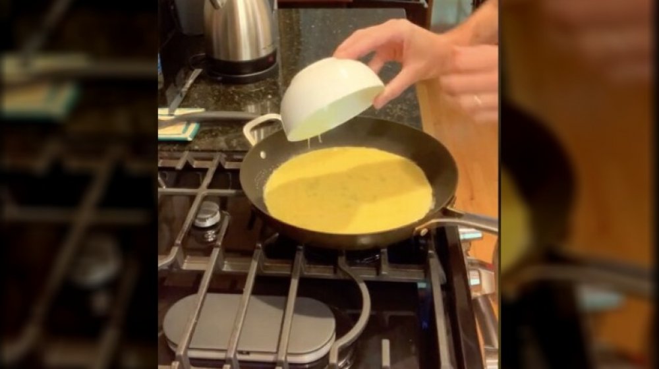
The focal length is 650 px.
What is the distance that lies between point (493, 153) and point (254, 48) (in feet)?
1.56

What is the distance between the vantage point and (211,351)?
56cm

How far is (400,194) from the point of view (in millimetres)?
726

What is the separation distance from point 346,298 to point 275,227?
0.32 feet

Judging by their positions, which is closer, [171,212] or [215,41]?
[171,212]

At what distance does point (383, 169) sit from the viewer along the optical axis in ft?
2.56

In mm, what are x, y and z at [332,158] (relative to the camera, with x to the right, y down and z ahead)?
(4, -32, 803)

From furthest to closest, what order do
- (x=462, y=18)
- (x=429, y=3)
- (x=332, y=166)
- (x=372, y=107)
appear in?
(x=429, y=3) > (x=462, y=18) > (x=372, y=107) > (x=332, y=166)

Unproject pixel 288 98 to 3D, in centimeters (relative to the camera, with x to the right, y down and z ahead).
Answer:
(-4, -9, 68)

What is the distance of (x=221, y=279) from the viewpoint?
2.18 ft

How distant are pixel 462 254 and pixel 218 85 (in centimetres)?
56

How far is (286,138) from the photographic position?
0.78 meters

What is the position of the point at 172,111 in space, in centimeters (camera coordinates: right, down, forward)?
(-23, -11, 97)

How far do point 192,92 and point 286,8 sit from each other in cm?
53

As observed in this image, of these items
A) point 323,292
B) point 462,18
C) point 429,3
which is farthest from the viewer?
point 429,3

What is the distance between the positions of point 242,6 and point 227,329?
60 centimetres

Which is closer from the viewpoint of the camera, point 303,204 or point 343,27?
point 303,204

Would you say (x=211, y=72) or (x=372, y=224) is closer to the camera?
(x=372, y=224)

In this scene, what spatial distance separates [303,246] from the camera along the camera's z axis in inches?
26.5

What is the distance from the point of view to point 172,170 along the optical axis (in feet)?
2.73

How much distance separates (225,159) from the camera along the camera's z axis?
2.79ft

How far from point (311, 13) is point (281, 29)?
112 millimetres

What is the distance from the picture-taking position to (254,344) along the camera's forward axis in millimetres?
562
